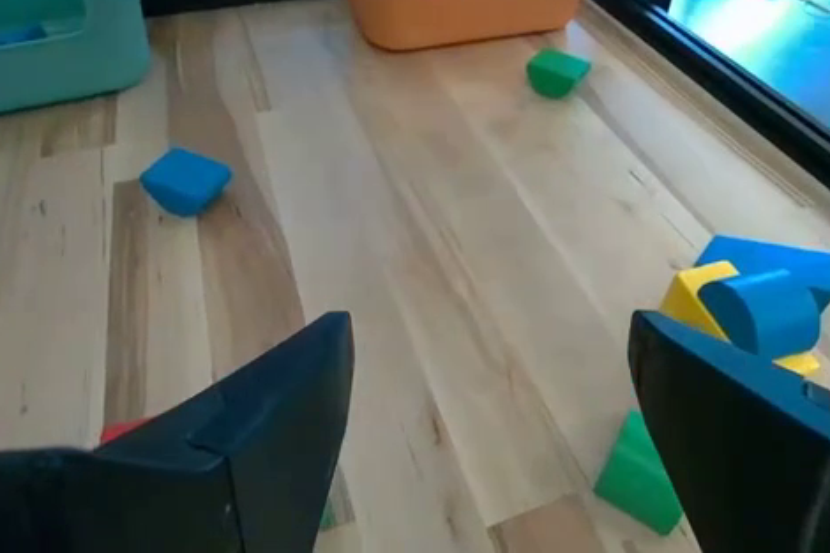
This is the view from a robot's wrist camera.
If a spotlight crossed the photo starting at the left edge, would it light the green block at x=557, y=69 before or after lighting the centre? after
In standard image pixel coordinates, would the check x(the green block at x=557, y=69) < x(the small blue block at x=182, y=181) pass? no
To move the small blue block at x=182, y=181 off the picture by the shortest route, should it be slid left or right? left
